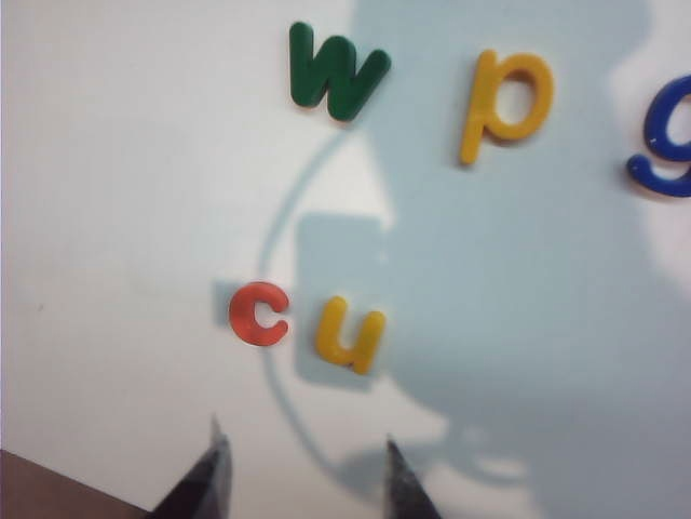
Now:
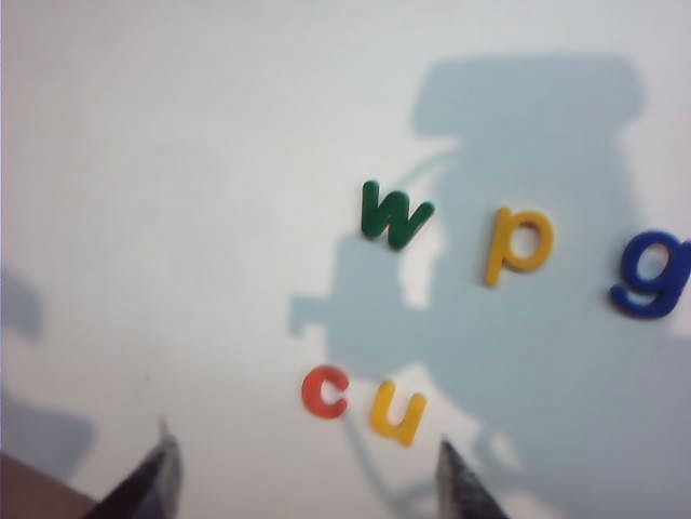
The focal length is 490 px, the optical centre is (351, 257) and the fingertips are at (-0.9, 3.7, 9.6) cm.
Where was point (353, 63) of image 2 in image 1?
out of view
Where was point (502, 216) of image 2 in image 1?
[485, 65]
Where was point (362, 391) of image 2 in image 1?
[305, 308]
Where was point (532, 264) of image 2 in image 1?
[525, 132]
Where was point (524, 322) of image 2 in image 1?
[512, 213]
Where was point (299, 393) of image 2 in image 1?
[227, 316]
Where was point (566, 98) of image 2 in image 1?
out of view
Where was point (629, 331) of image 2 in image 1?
[655, 219]
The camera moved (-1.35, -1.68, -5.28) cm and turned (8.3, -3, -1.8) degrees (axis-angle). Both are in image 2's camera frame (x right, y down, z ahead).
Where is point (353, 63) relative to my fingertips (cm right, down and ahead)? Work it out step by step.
Same point in image 1: out of view, so can't triangulate
Depth ≈ 21.6 cm
Right of the camera = (x - centre x) · depth / focal length = (353 - 351) · 21.6 / 490 = 0.1 cm
Down from the camera = (y - centre y) · depth / focal length = (63 - 257) · 21.6 / 490 = -8.6 cm
From the fingertips = (right, down, depth) - fingertips = (0.1, -8.6, 21.6) - (-0.9, 3.7, 9.6) = (1.0, -12.3, 12.0) cm
Would the fingertips close on that exact spot? no
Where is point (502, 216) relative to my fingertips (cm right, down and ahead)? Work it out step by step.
Same point in image 1: (485, 65)
Lens distortion: small
With the camera's turn undone = (485, 65) rotated by (-8.3, 3, 1.8) degrees = (511, 145)
Disparity in y = 145 - 216 = -71 px
Pixels from centre = 145 - 257 = -112 px
Depth = (focal length · move down - pixels from centre · move ahead) / disparity = (490 · (-1.68) - (-112) · (-5.28)) / (-71) = (-823.2 - 591.36) / (-71) = -1414.56 / (-71) = 19.9 cm
Right of the camera = (x - centre x) · depth / focal length = (502 - 351) · 19.9 / 490 = 6.1 cm
Down from the camera = (y - centre y) · depth / focal length = (216 - 257) · 19.9 / 490 = -1.7 cm
From the fingertips = (right, down, depth) - fingertips = (6.1, -1.7, 19.9) - (-0.9, 3.7, 9.6) = (7.0, -5.4, 10.3) cm
Would the fingertips close on that exact spot? no
